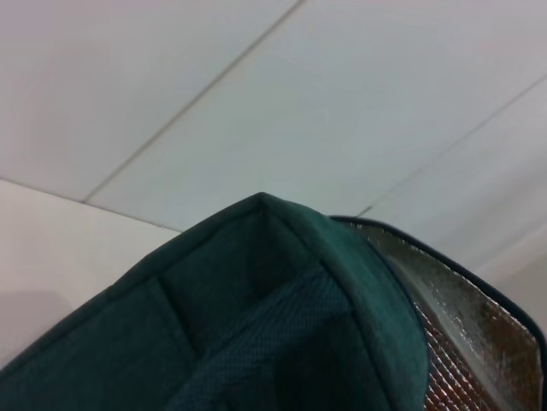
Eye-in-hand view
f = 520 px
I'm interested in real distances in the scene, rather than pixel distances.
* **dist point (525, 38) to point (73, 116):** 446 millimetres.
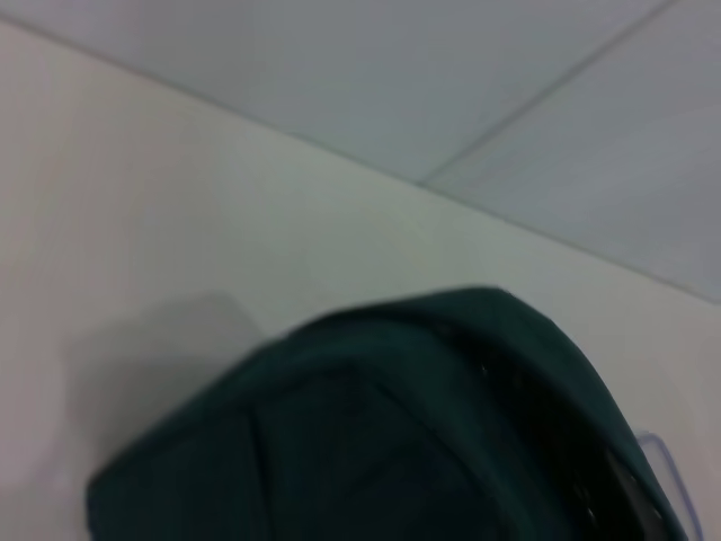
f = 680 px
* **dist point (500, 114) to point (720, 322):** 564 millimetres.
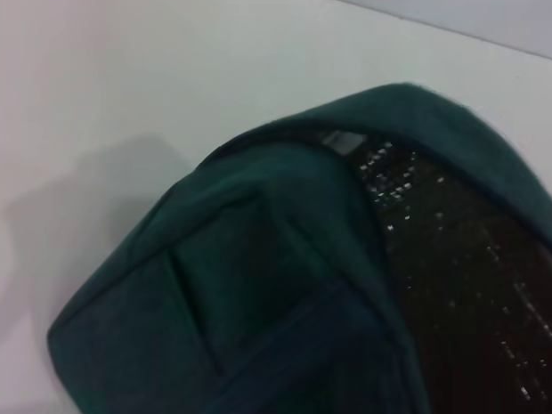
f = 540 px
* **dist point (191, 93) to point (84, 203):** 113 millimetres.
